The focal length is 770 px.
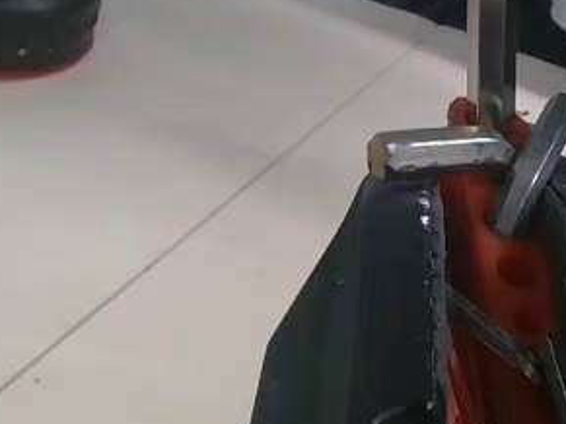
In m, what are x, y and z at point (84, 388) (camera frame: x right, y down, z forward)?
(-0.069, 0.061, 0.295)

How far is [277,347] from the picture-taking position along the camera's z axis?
7.0 cm

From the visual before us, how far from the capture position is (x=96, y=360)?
0.306 m

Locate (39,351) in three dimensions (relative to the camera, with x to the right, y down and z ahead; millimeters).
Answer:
(-87, 50, 306)

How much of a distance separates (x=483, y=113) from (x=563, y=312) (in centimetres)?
3.5

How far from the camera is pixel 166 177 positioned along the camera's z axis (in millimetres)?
407

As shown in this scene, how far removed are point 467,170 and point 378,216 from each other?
0.016 meters

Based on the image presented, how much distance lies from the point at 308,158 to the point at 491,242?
1.194 feet

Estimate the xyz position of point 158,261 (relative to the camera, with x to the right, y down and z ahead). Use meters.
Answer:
(-0.053, 0.021, 0.355)

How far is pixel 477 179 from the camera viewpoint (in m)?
0.086

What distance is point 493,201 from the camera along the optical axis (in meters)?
0.084

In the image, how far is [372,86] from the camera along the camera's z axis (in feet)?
1.747

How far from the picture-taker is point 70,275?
34.1 centimetres

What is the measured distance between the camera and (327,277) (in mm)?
72

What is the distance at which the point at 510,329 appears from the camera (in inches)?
2.99
